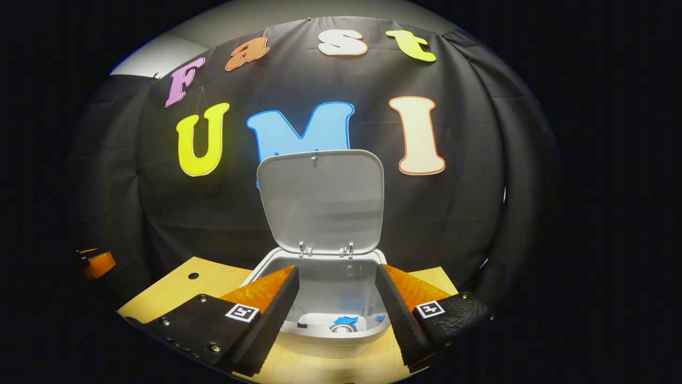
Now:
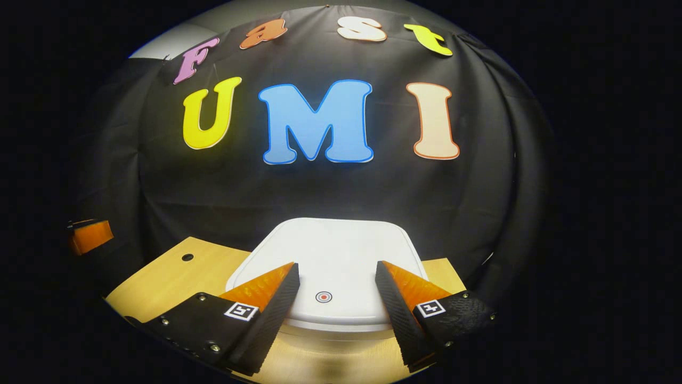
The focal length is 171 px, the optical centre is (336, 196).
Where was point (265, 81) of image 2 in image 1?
[252, 107]
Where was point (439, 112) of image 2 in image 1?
[423, 126]
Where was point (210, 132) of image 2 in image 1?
[205, 160]
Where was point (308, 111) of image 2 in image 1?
[294, 137]
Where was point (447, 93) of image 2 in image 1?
[431, 104]
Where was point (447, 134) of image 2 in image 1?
[432, 148]
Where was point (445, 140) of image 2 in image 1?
[430, 154]
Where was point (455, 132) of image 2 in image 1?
[440, 145]
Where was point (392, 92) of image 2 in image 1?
[375, 110]
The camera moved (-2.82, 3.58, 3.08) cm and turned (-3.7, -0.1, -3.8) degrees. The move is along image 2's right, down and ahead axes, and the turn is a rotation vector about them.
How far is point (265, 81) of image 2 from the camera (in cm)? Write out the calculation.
Same point in image 1: (252, 107)
Lens distortion: too large to triangulate
Depth ≈ 39.0 cm
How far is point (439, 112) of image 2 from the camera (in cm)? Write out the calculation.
Same point in image 1: (423, 126)
Lens distortion: too large to triangulate
Depth ≈ 39.5 cm
